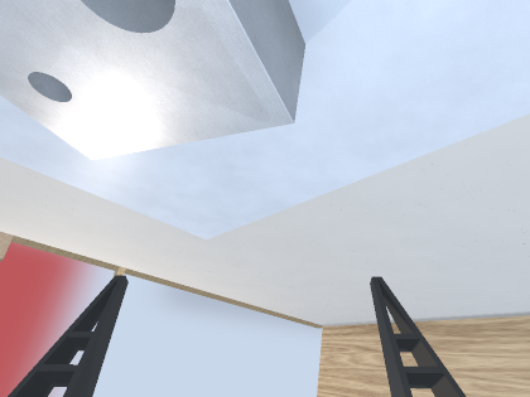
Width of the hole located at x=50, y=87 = 2 cm
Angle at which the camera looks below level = 28°
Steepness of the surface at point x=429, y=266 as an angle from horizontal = 0°
